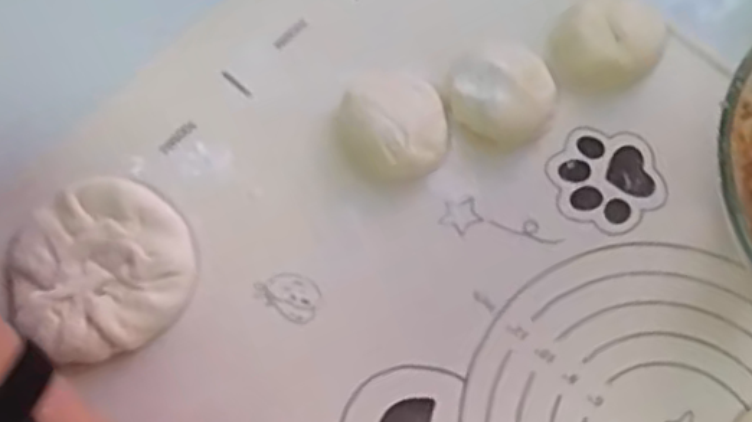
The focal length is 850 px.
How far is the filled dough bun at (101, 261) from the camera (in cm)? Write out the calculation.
Opposite edges: (4, 272), (198, 272)
True size ~ 10.7 cm
Size in pixels = 198 - 4 = 194 px
Distance from the camera = focal length * true size / size in pixels = 850 * 10.7 / 194 = 46.9 cm
